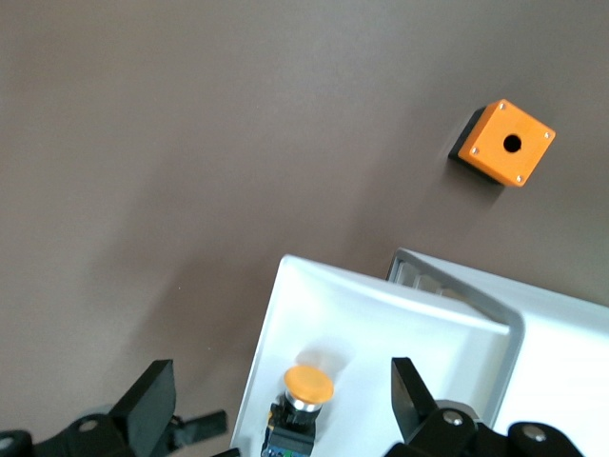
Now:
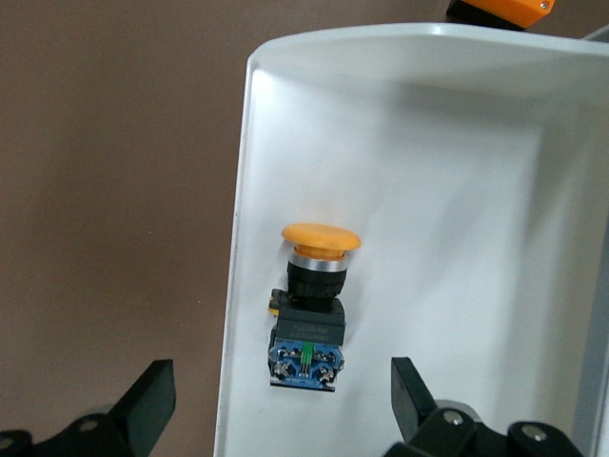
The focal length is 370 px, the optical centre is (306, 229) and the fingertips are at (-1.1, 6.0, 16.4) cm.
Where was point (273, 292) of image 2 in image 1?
[271, 406]
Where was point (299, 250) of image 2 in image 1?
[292, 392]
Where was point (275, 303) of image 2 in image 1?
[271, 414]
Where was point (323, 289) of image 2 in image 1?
[303, 420]
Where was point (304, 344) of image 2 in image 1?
[286, 450]
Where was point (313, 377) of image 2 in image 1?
out of view
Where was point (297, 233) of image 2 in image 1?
[293, 384]
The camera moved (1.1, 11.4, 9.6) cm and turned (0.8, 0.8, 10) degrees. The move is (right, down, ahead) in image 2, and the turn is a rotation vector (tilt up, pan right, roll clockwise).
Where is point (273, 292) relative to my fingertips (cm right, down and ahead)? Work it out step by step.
Match in image 1: (271, 406)
Lens distortion: small
With the camera's turn undone = (271, 406) rotated by (-0.8, -0.8, -10) degrees = (298, 416)
Disparity in y = 416 − 292 = 124 px
Pixels from centre = 416 − 229 = 187 px
Depth = (focal length × move down − pixels from centre × move ahead) ÷ disparity = (370 × 11.4 − 187 × 9.6) ÷ 124 = (4218 − 1795.2) ÷ 124 = 2422.8 ÷ 124 = 19.5 cm
Right of the camera = (x − centre x) × depth ÷ focal length = (273 − 306) × 19.5 ÷ 370 = -1.7 cm
Down from the camera = (y − centre y) × depth ÷ focal length = (292 − 229) × 19.5 ÷ 370 = 3.3 cm
Offset = (right, down, depth) − fingertips = (-1.7, 3.3, 19.5) − (-1.1, 6.0, 16.4) = (-0.6, -2.7, 3.1) cm
Would closing now pinch that exact spot? no
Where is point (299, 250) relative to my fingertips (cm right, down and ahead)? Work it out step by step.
Match in image 1: (292, 392)
Lens distortion: small
With the camera's turn undone = (292, 392) rotated by (-0.8, -0.8, -10) degrees = (316, 399)
Disparity in y = 399 − 250 = 149 px
Pixels from centre = 399 − 229 = 170 px
Depth = (focal length × move down − pixels from centre × move ahead) ÷ disparity = (370 × 11.4 − 170 × 9.6) ÷ 149 = (4218 − 1632) ÷ 149 = 2586 ÷ 149 = 17.4 cm
Right of the camera = (x − centre x) × depth ÷ focal length = (299 − 306) × 17.4 ÷ 370 = -0.3 cm
Down from the camera = (y − centre y) × depth ÷ focal length = (250 − 229) × 17.4 ÷ 370 = 1.0 cm
Offset = (right, down, depth) − fingertips = (-0.3, 1.0, 17.4) − (-1.1, 6.0, 16.4) = (0.8, -5.0, 1.0) cm
Would closing now pinch that exact spot? no
